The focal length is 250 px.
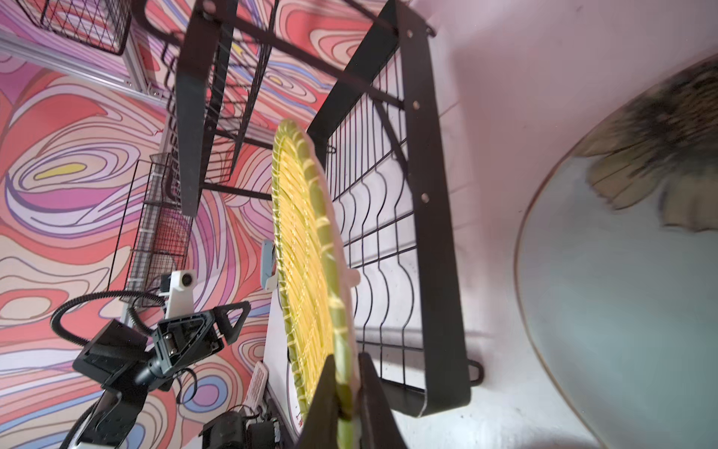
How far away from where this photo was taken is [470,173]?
0.243 metres

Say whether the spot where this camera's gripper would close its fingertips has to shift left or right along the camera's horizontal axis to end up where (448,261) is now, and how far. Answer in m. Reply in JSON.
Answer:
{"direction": "right", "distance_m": 0.087}

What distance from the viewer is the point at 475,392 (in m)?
0.204

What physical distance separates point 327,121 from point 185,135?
0.330 metres

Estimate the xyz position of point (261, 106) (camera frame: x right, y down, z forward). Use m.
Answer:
(-0.258, -0.342, 0.780)

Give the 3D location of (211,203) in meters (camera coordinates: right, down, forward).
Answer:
(-0.432, -0.063, 0.819)

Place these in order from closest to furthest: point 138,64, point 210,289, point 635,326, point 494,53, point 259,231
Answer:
1. point 635,326
2. point 494,53
3. point 138,64
4. point 210,289
5. point 259,231

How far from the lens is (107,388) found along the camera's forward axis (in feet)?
1.229

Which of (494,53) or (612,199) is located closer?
(612,199)

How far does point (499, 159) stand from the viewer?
0.220 metres

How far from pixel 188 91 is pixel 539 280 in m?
0.258

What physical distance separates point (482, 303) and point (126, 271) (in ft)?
2.862

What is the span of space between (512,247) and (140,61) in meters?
0.875

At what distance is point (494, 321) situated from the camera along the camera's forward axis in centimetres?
20.0

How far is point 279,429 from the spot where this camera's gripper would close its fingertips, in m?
0.613

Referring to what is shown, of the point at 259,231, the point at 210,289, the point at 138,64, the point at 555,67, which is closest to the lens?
the point at 555,67

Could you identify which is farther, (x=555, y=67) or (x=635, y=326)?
(x=555, y=67)

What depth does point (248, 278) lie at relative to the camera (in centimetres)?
85.2

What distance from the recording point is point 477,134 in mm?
244

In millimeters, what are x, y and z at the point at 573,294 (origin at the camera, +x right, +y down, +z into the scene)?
(148, 42, 162)

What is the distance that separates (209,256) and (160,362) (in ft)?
1.588

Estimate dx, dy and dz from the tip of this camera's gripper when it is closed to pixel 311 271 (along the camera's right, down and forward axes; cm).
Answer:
(-1.9, -2.3, 6.2)

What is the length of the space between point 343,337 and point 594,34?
25.7cm

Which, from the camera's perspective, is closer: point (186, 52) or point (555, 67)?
point (186, 52)

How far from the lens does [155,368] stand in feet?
1.259

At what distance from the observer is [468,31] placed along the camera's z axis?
0.898 ft

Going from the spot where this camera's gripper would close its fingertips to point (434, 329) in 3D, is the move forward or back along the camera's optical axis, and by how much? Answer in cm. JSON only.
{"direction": "forward", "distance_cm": 8.7}
